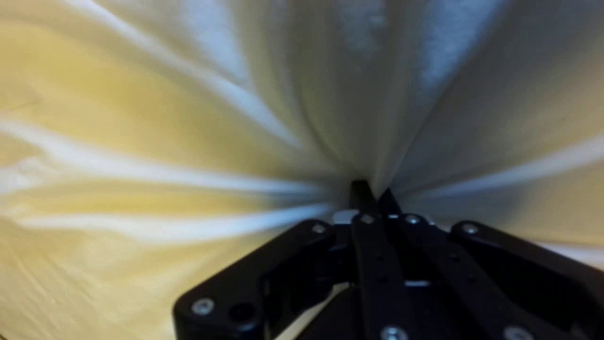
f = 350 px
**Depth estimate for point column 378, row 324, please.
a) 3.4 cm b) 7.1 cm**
b

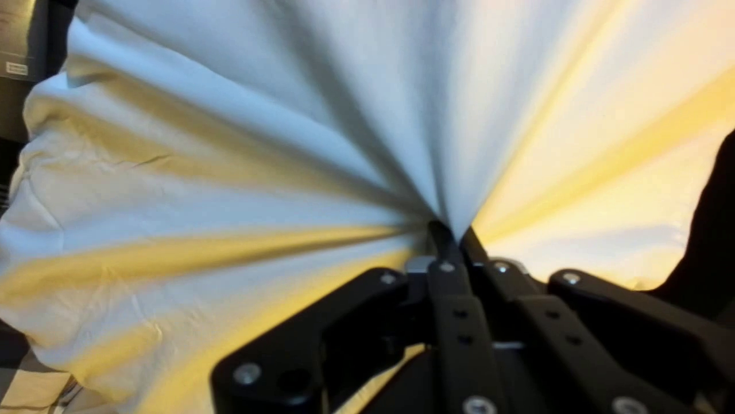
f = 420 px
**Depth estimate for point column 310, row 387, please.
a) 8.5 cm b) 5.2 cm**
a

